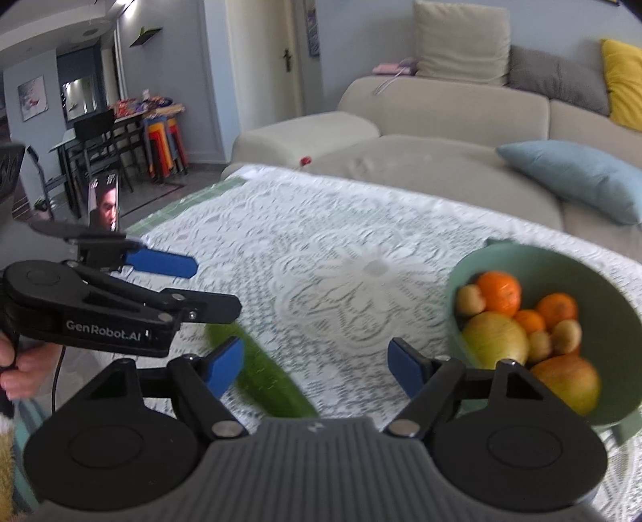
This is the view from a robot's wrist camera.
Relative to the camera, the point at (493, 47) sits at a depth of 0.838 meters.
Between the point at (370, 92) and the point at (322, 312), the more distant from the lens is the point at (370, 92).
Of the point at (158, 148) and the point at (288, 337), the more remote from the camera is the point at (158, 148).
